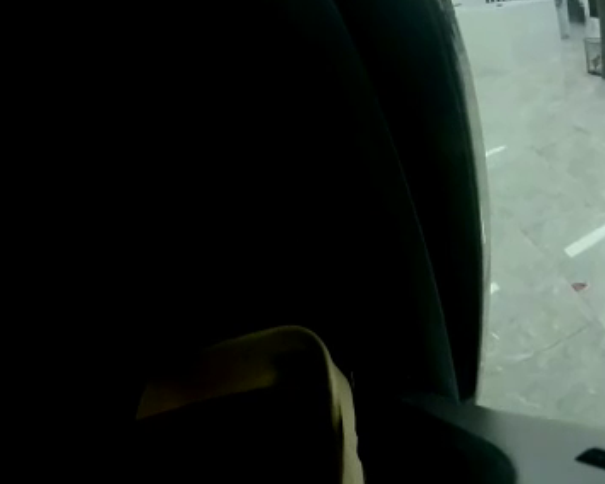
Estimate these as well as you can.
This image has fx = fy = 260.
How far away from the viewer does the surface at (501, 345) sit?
547 millimeters.
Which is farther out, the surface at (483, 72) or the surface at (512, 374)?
The surface at (483, 72).
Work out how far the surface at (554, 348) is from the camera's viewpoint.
459 millimeters.
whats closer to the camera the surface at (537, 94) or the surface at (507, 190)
The surface at (507, 190).
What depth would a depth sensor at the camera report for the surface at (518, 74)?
1557 millimeters.
